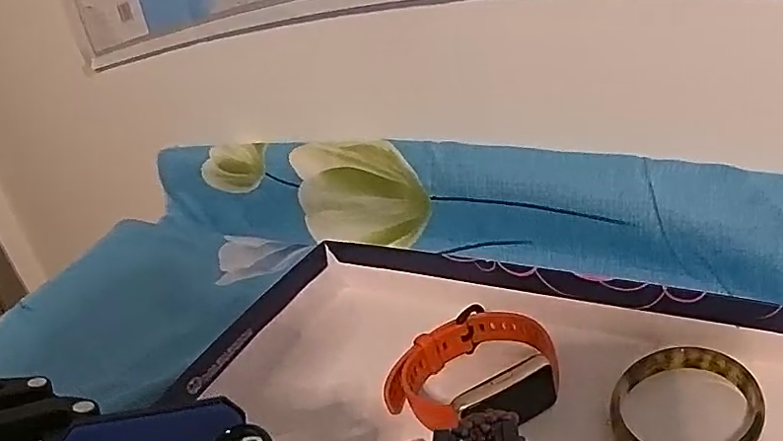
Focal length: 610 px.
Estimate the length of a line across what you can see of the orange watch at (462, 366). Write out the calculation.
Real span ≈ 7.3 cm
Edges: (387, 375), (556, 357)
Span in the image = √((556 - 387)² + (375 - 357)²) = 170 px
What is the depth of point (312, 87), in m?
0.406
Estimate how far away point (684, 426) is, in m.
0.220
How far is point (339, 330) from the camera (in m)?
0.311
